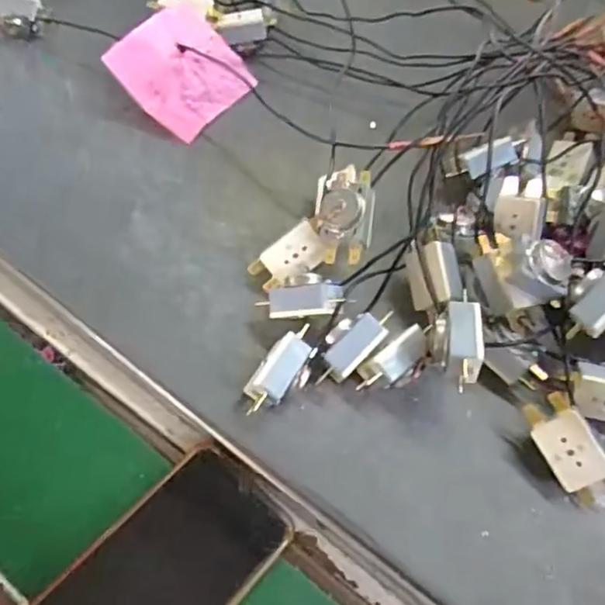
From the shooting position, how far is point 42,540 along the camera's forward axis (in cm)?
33.7

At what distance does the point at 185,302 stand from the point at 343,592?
195 millimetres

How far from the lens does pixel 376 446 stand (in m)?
0.34

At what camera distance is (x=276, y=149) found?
455mm

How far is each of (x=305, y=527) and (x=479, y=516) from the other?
9.7 centimetres

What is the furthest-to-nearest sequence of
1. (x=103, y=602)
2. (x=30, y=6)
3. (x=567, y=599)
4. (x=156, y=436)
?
1. (x=30, y=6)
2. (x=103, y=602)
3. (x=156, y=436)
4. (x=567, y=599)

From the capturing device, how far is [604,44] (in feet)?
1.57

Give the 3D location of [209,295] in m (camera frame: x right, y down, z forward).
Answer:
(-0.060, -0.005, 0.380)

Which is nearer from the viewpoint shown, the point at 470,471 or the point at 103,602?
the point at 470,471

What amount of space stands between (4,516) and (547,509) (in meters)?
0.31

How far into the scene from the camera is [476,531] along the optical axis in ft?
1.04

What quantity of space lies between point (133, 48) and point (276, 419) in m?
0.29

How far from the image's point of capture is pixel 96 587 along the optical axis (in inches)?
16.67

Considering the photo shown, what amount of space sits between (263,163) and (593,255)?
0.781 ft

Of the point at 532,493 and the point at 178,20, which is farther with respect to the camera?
the point at 178,20

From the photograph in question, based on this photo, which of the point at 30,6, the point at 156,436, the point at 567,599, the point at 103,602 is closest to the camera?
the point at 567,599

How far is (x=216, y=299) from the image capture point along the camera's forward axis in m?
0.38

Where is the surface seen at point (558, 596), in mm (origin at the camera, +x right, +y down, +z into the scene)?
(131, 150, 301)

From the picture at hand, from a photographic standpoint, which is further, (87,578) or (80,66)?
(80,66)

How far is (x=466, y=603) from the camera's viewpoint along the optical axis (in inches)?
11.77

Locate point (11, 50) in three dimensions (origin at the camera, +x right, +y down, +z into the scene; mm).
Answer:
(-241, -209, 488)

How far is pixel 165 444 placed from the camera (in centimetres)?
36.1

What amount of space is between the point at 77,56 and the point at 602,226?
42.3cm
